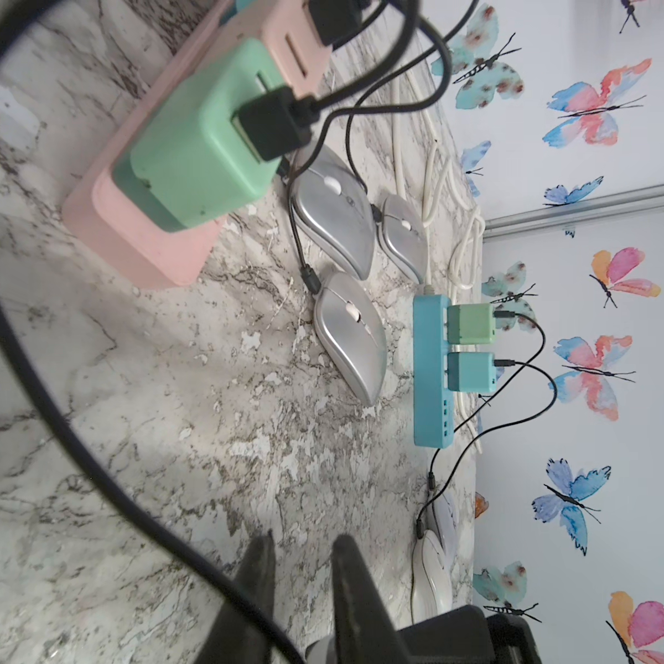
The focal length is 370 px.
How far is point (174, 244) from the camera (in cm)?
13.3
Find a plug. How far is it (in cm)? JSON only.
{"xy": [276, 118], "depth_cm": 9.3}
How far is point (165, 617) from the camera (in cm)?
15.7
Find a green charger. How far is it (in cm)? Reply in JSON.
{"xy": [191, 171], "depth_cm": 10.2}
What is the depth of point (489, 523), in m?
0.712
